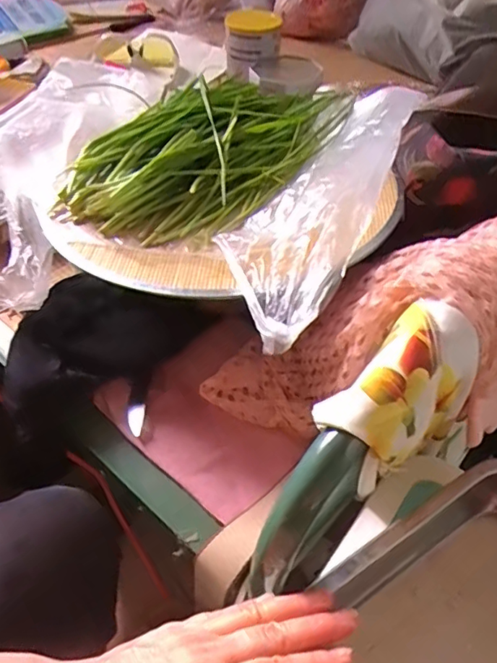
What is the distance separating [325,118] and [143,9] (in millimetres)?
783

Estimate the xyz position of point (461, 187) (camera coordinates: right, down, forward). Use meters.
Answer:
(0.184, -0.125, 0.460)

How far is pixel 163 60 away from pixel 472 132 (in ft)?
2.26

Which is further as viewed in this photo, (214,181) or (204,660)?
(214,181)

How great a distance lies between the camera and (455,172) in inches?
17.86

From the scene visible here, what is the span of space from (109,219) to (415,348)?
0.31 meters

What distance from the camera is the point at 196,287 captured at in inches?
17.66

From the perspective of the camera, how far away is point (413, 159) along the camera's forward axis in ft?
1.52

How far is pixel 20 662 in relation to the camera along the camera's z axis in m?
0.29

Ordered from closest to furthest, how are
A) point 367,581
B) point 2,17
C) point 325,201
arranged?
1. point 367,581
2. point 325,201
3. point 2,17

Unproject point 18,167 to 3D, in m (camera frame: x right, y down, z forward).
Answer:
(-0.251, -0.179, 0.581)

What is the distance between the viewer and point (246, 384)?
0.52 meters

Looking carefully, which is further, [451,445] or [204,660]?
[451,445]

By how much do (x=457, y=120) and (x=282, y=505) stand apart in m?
0.40

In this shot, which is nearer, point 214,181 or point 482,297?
point 482,297

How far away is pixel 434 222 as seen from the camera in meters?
0.48

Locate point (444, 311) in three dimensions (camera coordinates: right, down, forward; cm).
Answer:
(13.3, -1.4, 36.2)

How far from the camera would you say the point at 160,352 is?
563 millimetres

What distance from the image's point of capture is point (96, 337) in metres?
0.55

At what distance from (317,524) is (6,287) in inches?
14.64

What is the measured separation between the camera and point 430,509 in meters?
0.38

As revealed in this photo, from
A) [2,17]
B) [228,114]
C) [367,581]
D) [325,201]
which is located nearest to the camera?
[367,581]

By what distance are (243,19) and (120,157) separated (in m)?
0.54
